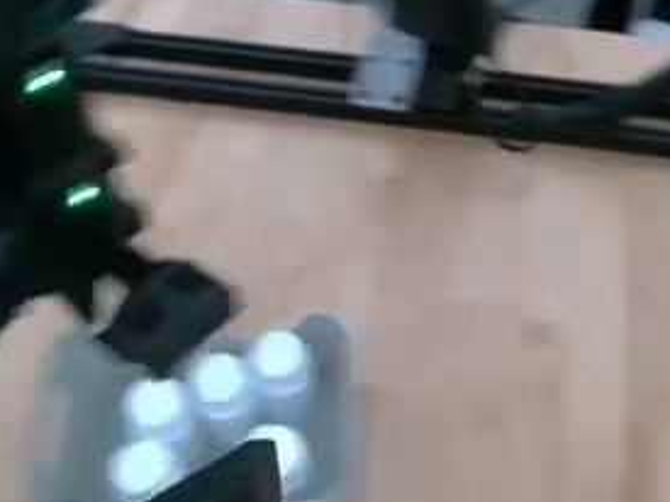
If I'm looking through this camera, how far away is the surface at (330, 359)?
approximately 54.4 cm
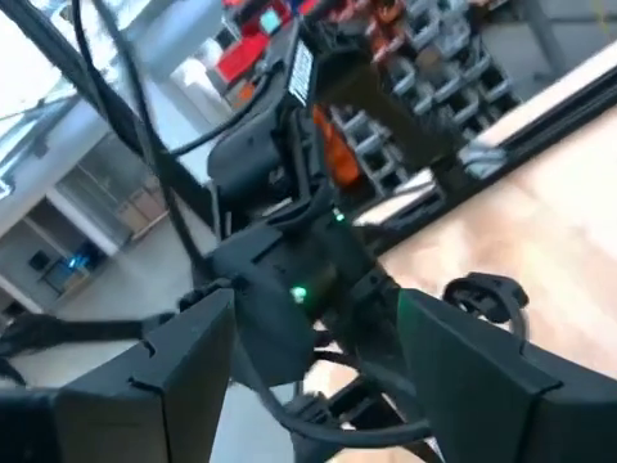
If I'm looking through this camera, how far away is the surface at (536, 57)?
approximately 292.3 cm
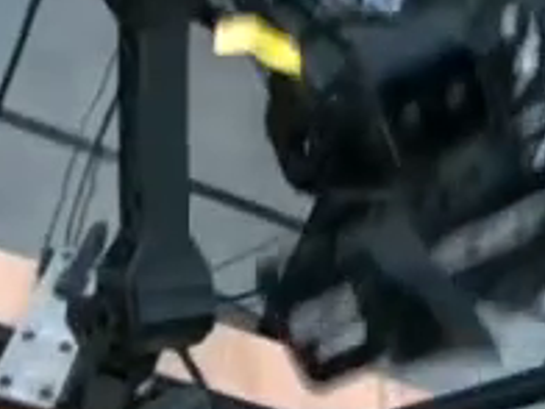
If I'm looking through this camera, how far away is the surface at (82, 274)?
approximately 78.9 cm
